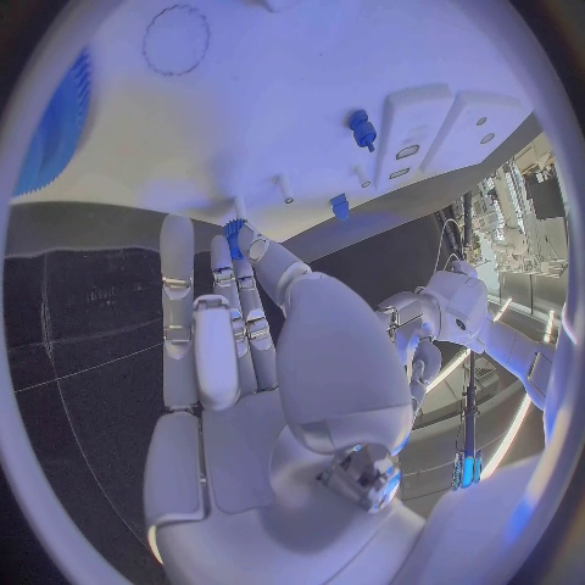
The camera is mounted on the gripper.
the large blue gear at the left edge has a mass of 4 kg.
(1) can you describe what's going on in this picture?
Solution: a pale robot hand is reaching toward a white surface with pegs and blue plastic parts, and its fingertips are at a small blue ridged piece. another robot arm is visible on the right, with a cluttered room and bright light strips behind it. the view is round, like through a fisheye lens.
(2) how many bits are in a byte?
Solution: eight bits
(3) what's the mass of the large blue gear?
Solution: 4 kg
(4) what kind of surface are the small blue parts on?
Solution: a smooth white board or tabletop
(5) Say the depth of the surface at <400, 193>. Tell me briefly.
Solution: Depth: 216 mm.
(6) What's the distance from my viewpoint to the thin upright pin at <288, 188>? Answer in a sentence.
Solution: Its depth is about 122 mm.
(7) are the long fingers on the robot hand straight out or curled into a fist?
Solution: the long fingers are mostly straight out, not curled into a fist.
